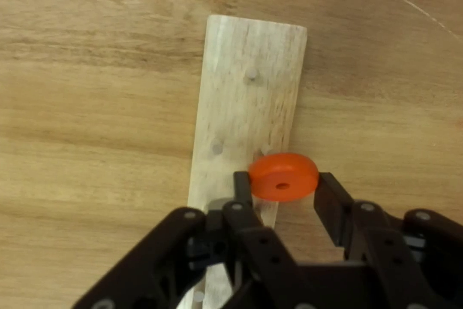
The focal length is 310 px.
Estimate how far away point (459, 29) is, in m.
0.181
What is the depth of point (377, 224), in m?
0.112
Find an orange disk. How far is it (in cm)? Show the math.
Pixel: (284, 178)
Edges: (251, 181), (318, 172)
Span in pixels = sqrt((318 - 251)**2 + (181 - 172)**2) = 68 px
Physical span ~ 3.3 cm
Distance = focal length * physical span / span in pixels = 310 * 3.3 / 68 = 15.0 cm
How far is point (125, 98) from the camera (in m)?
0.181
